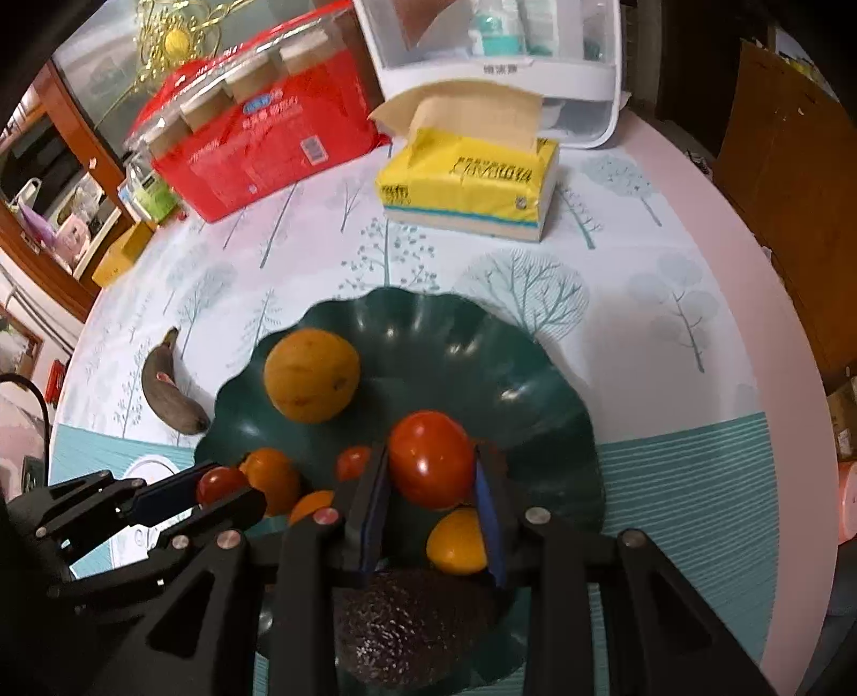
Scanning this photo from top to bottom, which do you reach first, the pebbly dark avocado or the larger shiny tomato at column 431, row 458? the larger shiny tomato
Tearing strips off a print of this image starting at its top, which of the pebbly dark avocado or the larger shiny tomato at column 431, row 458 is torn away first? the larger shiny tomato
